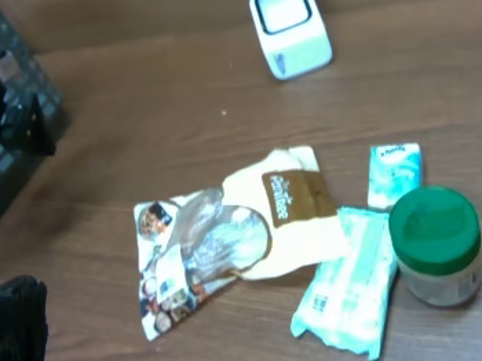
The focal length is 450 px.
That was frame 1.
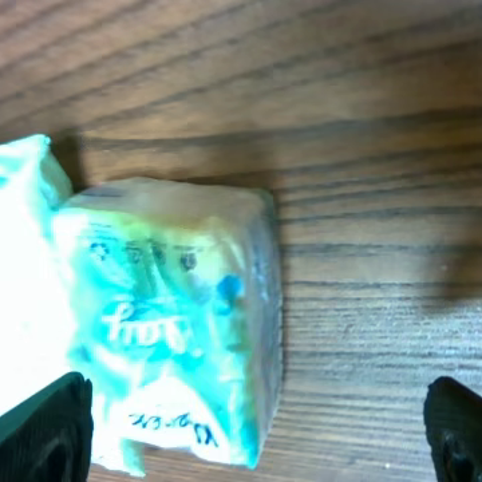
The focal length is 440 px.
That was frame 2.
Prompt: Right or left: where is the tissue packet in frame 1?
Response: right

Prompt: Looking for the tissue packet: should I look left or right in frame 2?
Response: left

